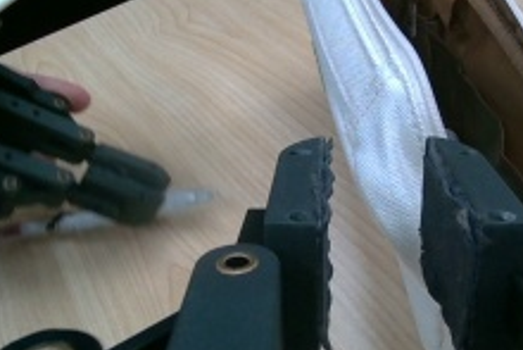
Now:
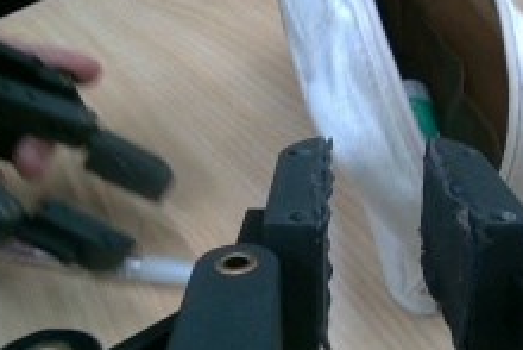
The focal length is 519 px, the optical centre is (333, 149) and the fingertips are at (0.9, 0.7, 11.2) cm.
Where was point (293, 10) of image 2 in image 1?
[336, 69]
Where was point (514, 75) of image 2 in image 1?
out of view
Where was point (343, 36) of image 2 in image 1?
[394, 109]
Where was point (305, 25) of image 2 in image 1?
[350, 88]
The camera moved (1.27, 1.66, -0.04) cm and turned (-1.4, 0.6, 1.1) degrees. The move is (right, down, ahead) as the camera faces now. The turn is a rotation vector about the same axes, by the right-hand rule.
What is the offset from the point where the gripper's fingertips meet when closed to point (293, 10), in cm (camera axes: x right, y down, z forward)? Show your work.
Match in image 1: (336, 69)
Lens distortion: small
Corrected for the turn = (336, 69) rotated by (1.4, -0.6, -1.1) degrees = (329, 56)
Disparity in y = 56 − 10 = 46 px
Pixels from centre = 56 − 149 = -93 px
Depth = (focal length × move down − pixels from centre × move ahead) ÷ disparity = (519 × 1.66 − (-93) × (-0.04)) ÷ 46 = (861.54 − 3.72) ÷ 46 = 857.82 ÷ 46 = 18.6 cm
Right of the camera = (x − centre x) × depth ÷ focal length = (293 − 333) × 18.6 ÷ 519 = -1.4 cm
Down from the camera = (y − centre y) × depth ÷ focal length = (10 − 149) × 18.6 ÷ 519 = -5.0 cm
From the fingertips = (right, down, depth) − fingertips = (-1.4, -5.0, 18.6) − (0.9, 0.7, 11.2) = (-2.3, -5.7, 7.4) cm
Between the fingers? no
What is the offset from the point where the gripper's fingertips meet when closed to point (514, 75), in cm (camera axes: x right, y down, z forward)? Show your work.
Match in image 1: out of view, so can't triangulate
Depth ≈ 14.3 cm
Right of the camera = (x − centre x) × depth ÷ focal length = (514 − 333) × 14.3 ÷ 519 = 5.0 cm
Down from the camera = (y − centre y) × depth ÷ focal length = (75 − 149) × 14.3 ÷ 519 = -2.0 cm
From the fingertips = (right, down, depth) − fingertips = (5.0, -2.0, 14.3) − (0.9, 0.7, 11.2) = (4.1, -2.7, 3.1) cm
Between the fingers? no
